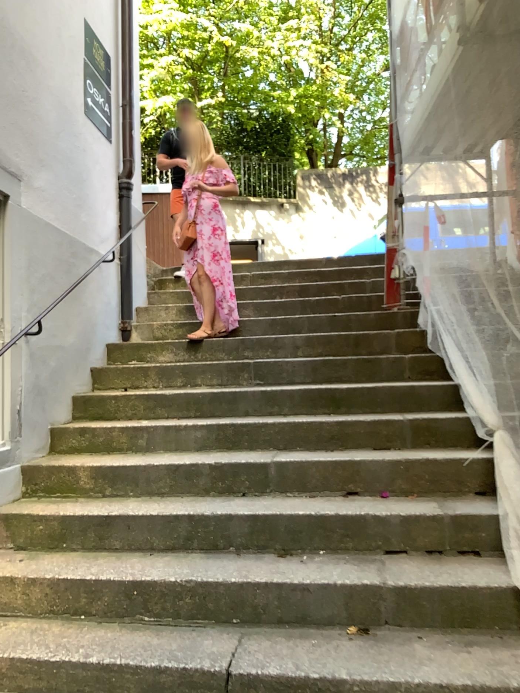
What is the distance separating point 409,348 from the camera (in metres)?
3.99

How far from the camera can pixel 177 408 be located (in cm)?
369

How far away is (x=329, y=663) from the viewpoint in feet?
6.54

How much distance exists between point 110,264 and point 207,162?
112 cm

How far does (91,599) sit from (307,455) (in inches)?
48.2

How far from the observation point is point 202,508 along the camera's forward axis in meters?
2.77

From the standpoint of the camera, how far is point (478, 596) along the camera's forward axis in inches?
85.7

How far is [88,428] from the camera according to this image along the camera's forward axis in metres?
3.54

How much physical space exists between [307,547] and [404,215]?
2859mm

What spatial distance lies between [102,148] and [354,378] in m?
2.67

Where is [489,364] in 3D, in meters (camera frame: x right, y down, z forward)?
(1.07, 0.08, 2.76)

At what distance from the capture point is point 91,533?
2730 millimetres

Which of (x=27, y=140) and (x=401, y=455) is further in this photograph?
(x=27, y=140)

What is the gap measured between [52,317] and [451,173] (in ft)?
7.93

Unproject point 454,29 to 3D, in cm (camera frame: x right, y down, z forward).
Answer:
(99, -162, 303)

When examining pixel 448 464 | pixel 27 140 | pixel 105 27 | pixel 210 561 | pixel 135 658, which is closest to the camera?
pixel 135 658

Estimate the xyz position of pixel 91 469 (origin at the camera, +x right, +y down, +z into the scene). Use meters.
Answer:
(-0.88, 0.65, 3.12)

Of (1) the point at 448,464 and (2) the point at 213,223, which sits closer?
(1) the point at 448,464

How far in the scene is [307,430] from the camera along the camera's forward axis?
3322 mm

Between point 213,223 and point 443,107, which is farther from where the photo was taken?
point 213,223

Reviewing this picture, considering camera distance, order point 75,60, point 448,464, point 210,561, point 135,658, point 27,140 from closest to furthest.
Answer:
1. point 135,658
2. point 210,561
3. point 448,464
4. point 27,140
5. point 75,60

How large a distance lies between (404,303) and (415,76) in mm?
1650

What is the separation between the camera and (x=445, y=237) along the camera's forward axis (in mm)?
3443
